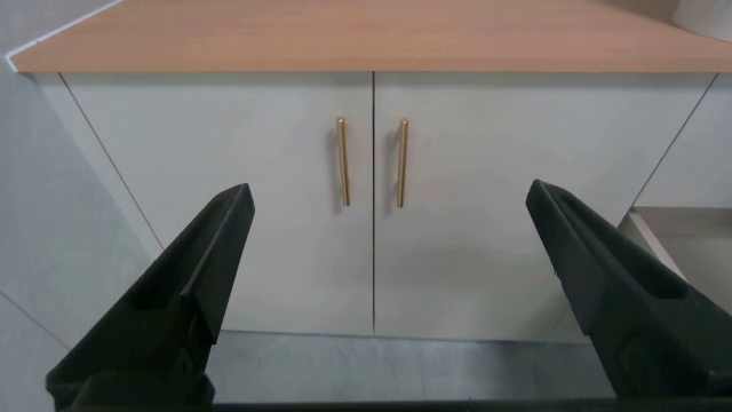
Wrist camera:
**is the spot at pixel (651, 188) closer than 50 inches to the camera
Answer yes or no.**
Yes.

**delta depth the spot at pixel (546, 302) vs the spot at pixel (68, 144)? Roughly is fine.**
11 inches.

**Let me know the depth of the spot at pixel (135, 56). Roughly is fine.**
18 inches.

